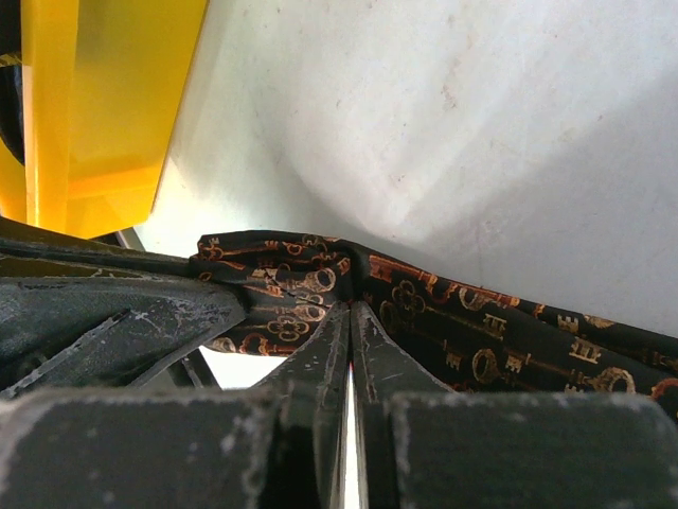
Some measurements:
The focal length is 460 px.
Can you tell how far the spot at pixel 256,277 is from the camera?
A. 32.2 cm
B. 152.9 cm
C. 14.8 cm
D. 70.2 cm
C
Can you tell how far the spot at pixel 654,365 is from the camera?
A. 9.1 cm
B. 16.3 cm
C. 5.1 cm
A
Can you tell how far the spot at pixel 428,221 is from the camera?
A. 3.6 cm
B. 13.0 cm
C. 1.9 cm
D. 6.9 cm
B
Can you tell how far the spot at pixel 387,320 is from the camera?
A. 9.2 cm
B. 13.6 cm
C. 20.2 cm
B
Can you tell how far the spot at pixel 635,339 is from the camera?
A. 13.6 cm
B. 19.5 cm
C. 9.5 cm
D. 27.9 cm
C
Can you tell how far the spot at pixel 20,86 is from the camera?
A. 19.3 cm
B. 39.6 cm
A
